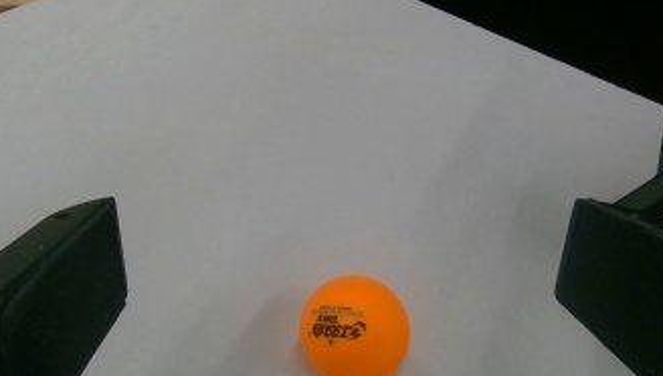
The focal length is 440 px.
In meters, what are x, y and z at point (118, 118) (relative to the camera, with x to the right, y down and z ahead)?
(-0.115, -0.038, 0.229)

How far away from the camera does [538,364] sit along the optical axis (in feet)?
0.64

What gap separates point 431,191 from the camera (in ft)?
0.82

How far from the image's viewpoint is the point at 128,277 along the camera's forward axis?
0.17 metres

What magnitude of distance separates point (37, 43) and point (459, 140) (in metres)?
0.27

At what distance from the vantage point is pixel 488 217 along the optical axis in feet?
0.81

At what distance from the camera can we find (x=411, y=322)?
19.3 cm

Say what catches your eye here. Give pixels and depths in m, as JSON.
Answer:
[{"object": "small orange plastic ball", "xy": [354, 330], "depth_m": 0.143}]

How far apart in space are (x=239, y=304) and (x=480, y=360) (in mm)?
105

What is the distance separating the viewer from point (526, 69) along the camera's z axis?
36.4 cm

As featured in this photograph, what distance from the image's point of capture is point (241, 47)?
11.72 inches

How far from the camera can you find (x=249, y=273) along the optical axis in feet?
0.62

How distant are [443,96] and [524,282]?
144mm

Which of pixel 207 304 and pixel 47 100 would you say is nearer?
pixel 207 304

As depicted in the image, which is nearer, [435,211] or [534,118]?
[435,211]

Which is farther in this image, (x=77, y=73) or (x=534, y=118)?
(x=534, y=118)

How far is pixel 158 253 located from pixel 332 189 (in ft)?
0.31

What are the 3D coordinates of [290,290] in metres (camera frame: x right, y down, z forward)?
(-0.018, 0.044, 0.188)
